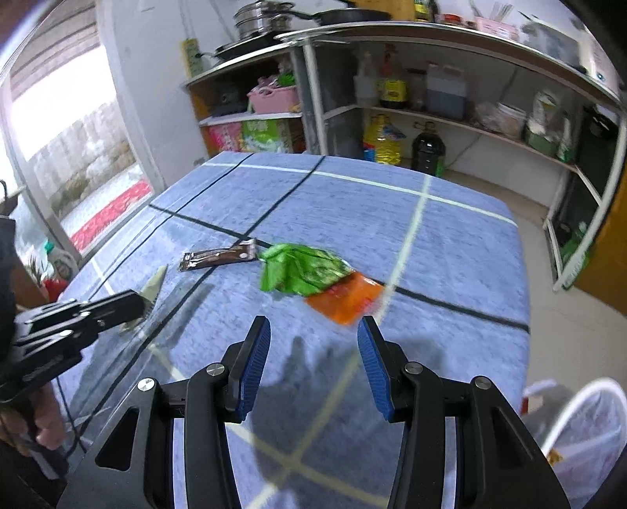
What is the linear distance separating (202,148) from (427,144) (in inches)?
44.03

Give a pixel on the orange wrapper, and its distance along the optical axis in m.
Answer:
[345, 298], 0.190 m

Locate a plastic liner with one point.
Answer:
[580, 427]

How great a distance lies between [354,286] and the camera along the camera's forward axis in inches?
7.69

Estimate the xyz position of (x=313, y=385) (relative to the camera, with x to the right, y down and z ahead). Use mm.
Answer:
(1, 82, 149)

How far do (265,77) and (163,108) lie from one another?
53.2 centimetres

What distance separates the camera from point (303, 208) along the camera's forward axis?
0.938ft

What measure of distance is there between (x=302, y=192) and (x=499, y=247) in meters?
0.253

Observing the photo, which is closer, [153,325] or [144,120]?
[153,325]

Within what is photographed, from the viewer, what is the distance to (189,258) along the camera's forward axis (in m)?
0.249

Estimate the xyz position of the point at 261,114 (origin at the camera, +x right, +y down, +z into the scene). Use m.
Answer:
(-0.200, -0.583, 0.802)

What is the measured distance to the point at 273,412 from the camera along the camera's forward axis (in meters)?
0.138

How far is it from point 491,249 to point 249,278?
0.816ft

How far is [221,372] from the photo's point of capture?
0.241 ft

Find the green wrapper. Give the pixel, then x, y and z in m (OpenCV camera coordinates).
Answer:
(302, 270), at (-0.008, 0.006, 0.194)

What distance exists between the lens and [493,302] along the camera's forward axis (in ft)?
0.535

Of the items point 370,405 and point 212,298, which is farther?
point 212,298

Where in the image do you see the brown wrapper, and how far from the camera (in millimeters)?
(218,257), 238 millimeters

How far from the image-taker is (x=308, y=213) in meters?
0.278

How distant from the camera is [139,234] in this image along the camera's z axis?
31.2 centimetres

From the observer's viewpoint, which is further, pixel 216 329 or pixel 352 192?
pixel 352 192
